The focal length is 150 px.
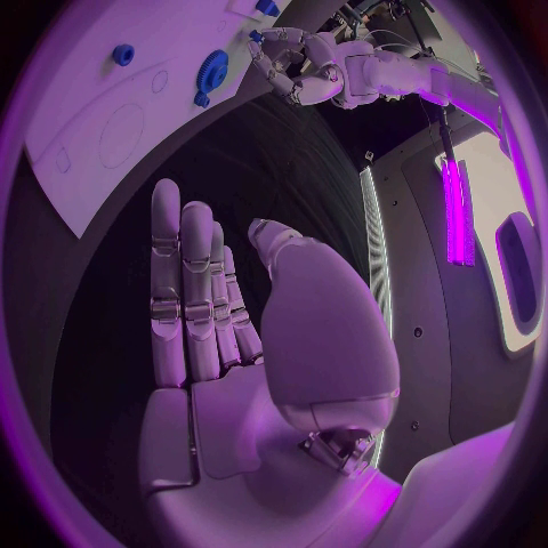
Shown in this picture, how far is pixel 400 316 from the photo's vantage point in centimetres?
127.4

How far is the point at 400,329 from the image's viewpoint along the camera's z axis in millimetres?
1224

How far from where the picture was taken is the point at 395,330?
125.8cm

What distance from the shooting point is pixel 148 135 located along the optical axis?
0.442ft
